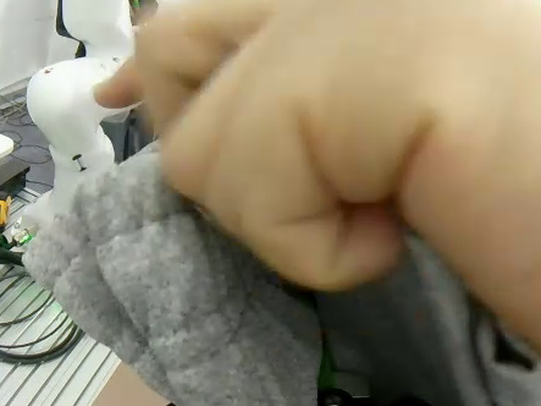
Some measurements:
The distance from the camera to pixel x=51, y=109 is 59.7 centimetres.
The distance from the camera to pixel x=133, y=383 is 47.6 centimetres.
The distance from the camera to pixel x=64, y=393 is 57.7 centimetres.
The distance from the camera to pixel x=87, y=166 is 70.6 centimetres.
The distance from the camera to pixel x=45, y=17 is 311.5 centimetres.
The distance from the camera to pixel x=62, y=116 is 61.1 centimetres.
